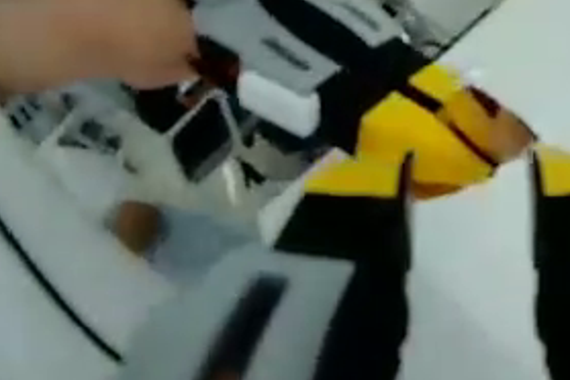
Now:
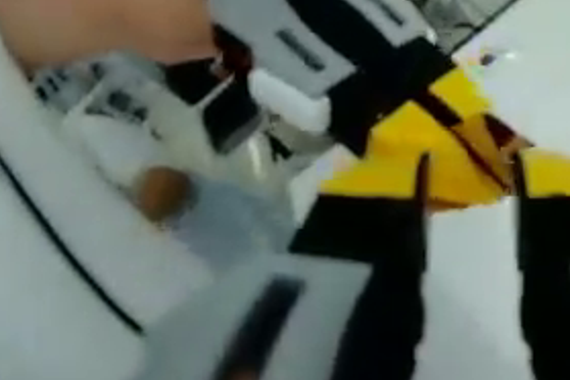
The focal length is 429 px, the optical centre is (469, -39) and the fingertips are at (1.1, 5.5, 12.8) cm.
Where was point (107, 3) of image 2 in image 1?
[82, 26]
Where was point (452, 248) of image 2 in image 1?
[437, 248]
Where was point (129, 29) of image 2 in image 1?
[107, 51]
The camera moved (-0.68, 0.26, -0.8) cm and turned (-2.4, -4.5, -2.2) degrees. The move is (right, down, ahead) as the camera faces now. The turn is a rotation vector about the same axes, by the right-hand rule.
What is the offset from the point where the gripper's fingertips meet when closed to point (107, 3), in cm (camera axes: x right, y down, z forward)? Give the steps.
Match in image 1: (82, 26)
Lens distortion: too large to triangulate
Depth ≈ 17.0 cm
Right of the camera ≈ -19.7 cm
Down from the camera ≈ 2.3 cm
From the fingertips = (right, down, depth) − fingertips = (-19.7, 2.3, 17.0) − (1.1, 5.5, 12.8) = (-20.8, -3.2, 4.2) cm
Between the fingers? no
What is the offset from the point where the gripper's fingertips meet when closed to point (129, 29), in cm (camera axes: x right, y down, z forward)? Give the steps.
Match in image 1: (107, 51)
Lens distortion: too large to triangulate
Depth ≈ 17.5 cm
Right of the camera ≈ -18.3 cm
Down from the camera ≈ 3.7 cm
From the fingertips = (right, down, depth) − fingertips = (-18.3, 3.7, 17.5) − (1.1, 5.5, 12.8) = (-19.4, -1.8, 4.7) cm
Between the fingers? no
